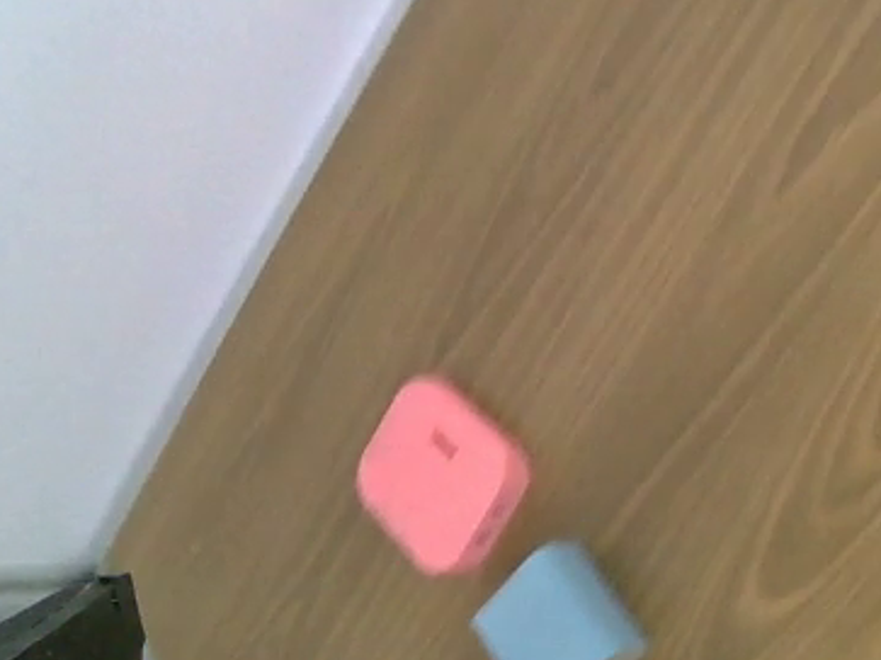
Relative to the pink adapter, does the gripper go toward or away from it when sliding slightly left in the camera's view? Toward
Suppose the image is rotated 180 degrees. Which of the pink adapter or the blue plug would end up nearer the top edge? The blue plug
